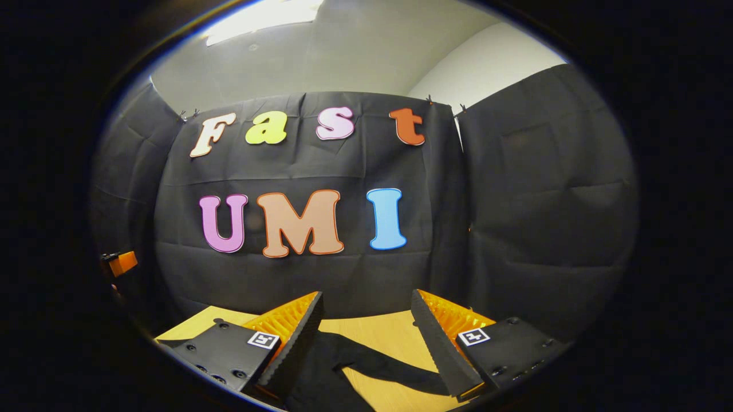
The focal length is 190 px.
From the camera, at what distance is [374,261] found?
787 mm

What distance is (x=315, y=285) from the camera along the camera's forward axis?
0.74 meters

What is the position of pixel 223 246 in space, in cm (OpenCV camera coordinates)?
(-62.9, 11.9, 68.1)

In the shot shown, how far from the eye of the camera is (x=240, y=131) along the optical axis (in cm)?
70.9

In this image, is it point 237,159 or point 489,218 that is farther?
point 489,218

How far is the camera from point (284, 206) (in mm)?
732

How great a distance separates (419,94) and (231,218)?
2.49m

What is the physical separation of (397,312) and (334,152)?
0.88 meters

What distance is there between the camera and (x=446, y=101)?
134.9 centimetres

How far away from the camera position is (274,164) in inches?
29.21

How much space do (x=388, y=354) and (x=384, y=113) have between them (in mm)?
1211

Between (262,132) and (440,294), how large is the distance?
1.28 meters

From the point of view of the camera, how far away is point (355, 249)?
0.78 meters

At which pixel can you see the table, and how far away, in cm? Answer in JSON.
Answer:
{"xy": [389, 337], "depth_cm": 53.3}

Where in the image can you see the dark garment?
(327, 365)

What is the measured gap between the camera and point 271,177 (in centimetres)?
73.3

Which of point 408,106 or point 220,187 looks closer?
point 220,187

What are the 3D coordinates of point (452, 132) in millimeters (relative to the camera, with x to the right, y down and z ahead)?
(548, -628, 927)
